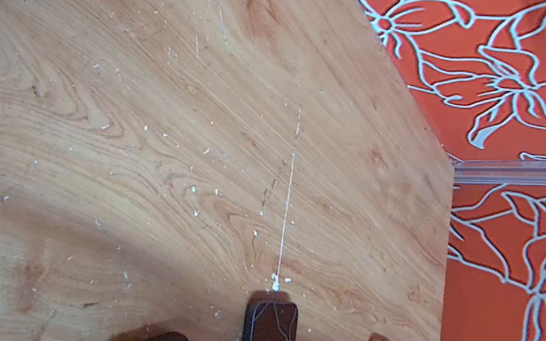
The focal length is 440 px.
**What depth would a depth sensor at the camera report for the spot at (x=481, y=161)? Report lengths in millimeters.**
Roughly 985mm from the viewpoint.

**how far between the spot at (x=251, y=293) and the spot at (x=255, y=119)
Report lengths in millimeters.**
My estimate is 146mm.

**Estimate how far from the lens the spot at (x=107, y=87) is. Report lengths in millimeters.**
Around 272mm.

**Which one is more in the foreground, the spot at (x=251, y=293) or the spot at (x=380, y=23)?**
Looks like the spot at (x=251, y=293).

**What is the depth value of the spot at (x=294, y=316)? Report lengths in millimeters.**
The depth is 439mm.

**closest to cam between the spot at (x=255, y=119) and the spot at (x=143, y=220)?**
The spot at (x=143, y=220).

**Can you measure the spot at (x=380, y=23) to the spot at (x=294, y=316)? Report lengths in millimeters.**
I get 431mm.

